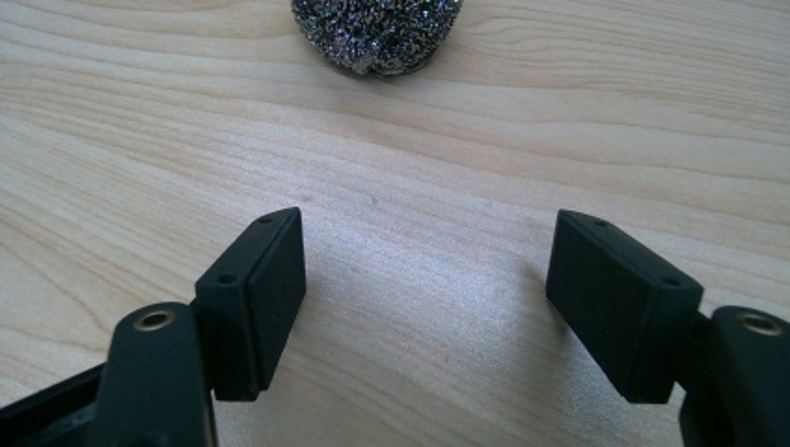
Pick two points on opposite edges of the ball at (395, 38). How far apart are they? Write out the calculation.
Actual span ≈ 4.6 cm
Opposite edges: (306, 38), (444, 38)
Apparent span = 444 - 306 = 138 px
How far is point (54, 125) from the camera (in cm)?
13.1
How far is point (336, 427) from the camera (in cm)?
9.0
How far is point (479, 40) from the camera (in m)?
0.153
